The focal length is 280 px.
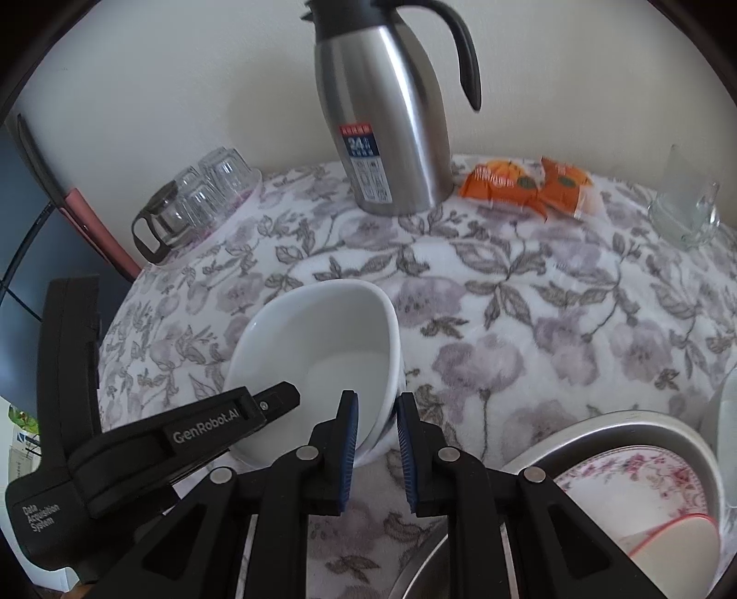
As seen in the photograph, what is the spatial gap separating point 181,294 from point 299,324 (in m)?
0.294

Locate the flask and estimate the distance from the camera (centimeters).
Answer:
(392, 115), 20.9 centimeters

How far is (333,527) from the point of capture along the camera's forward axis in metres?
0.162

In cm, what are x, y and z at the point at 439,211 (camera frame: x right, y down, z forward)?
(7.4, -12.7, 29.4)

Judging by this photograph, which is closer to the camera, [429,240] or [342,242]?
[429,240]

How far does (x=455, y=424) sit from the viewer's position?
18.1cm

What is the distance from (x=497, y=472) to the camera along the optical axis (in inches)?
2.75

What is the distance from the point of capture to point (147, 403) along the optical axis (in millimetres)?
262

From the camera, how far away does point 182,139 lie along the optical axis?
1.416 feet

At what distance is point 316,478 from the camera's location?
0.070 m

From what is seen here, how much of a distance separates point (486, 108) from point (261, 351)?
41.9cm

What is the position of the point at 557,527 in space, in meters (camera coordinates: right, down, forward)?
(0.046, 0.051, 0.046)

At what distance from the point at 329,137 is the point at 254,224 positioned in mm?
200

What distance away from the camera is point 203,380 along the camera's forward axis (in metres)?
0.254

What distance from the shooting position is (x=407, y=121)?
215mm

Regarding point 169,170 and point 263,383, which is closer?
point 263,383

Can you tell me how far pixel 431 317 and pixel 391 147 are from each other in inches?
6.63

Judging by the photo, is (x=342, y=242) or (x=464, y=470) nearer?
(x=464, y=470)
